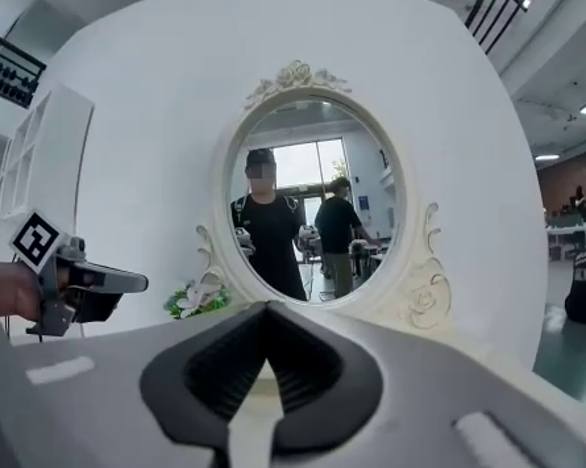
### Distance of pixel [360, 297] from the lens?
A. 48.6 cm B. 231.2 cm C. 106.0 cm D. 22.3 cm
A

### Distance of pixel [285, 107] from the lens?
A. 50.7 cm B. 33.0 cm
A

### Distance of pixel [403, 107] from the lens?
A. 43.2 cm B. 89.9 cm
A

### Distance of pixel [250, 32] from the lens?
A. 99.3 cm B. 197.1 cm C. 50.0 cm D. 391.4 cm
C

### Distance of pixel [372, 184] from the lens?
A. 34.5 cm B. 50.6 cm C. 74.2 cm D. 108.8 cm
B

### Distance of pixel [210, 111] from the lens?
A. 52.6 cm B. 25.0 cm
A

